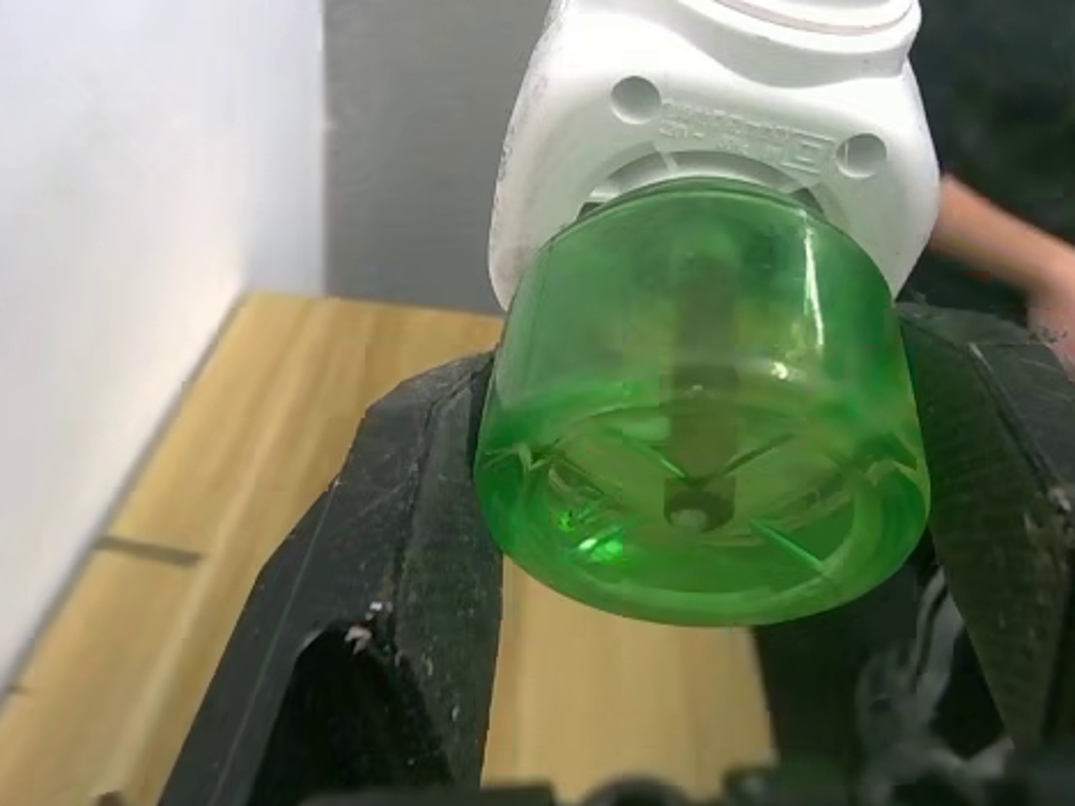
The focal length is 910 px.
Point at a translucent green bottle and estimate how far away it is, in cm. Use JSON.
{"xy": [701, 458], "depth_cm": 8.5}
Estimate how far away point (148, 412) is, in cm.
42.5
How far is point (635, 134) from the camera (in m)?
0.10
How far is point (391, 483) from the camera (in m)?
0.07
